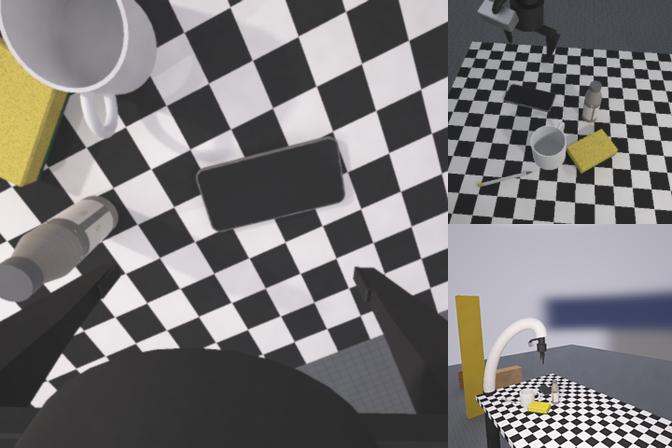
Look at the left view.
### What's the forward offset of the sponge at (2,112) from the fingertips along the tool axis? Answer in a sentence.
The gripper's remaining advance to be level with the sponge at (2,112) is 181 mm.

### Which way is the bottle at (53,248), left or right of the gripper jaws? Answer in a sentence.
With the gripper as reference, the bottle at (53,248) sits to the left.

### Tell me whether the hand should shift up or down, as the wrist camera sees it, to point at the sponge at (2,112). Answer in a sentence.
Going by the hand-eye camera, the hand must shift toward the sponge at (2,112) up.

### Relative to my fingertips, how far to the side is the sponge at (2,112)? Answer in a sentence.
Seen from the wrist camera, the sponge at (2,112) is offset from the fingertips by 222 mm to the left.

### How much reach is still needed along the approach axis to get level with the bottle at (53,248)? Answer in a sentence.
Measured along the approach axis, the fingertips are short of the bottle at (53,248) by 104 mm.

